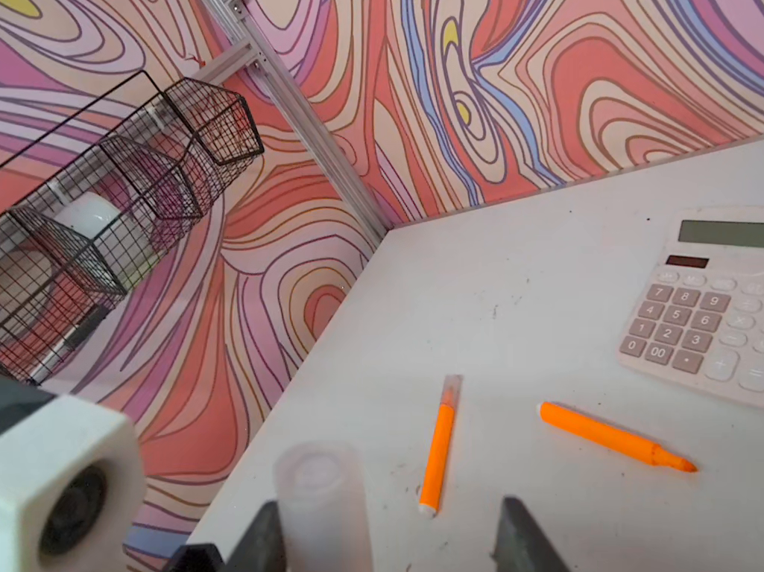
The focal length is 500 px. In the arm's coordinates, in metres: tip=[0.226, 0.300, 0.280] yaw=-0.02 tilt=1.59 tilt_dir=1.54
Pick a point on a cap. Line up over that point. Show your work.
Cap: at (328, 561)
Spot straight below the gripper: (377, 526)
Error right in the image ≈ -0.008 m
Error up in the image ≈ -0.005 m
Image right, in the arm's axes = (cos(yaw), sin(yaw)) = (cos(-0.02), sin(-0.02)) = (1.000, -0.020)
Image up, in the arm's axes = (-sin(yaw), cos(yaw)) = (0.020, 1.000)
Move = error right * image right + error up * image up = -0.008 * (1.000, -0.020) + (-0.005) * (0.020, 1.000) = (-0.008, -0.005) m
Goal = tip + move = (0.226, 0.300) + (-0.008, -0.005) = (0.218, 0.295) m
Length of the move = sqrt((-0.008)^2 + (-0.005)^2) = 0.009 m
Lined up to begin with (within 0.02 m)? 0.009 < 0.02, so yes
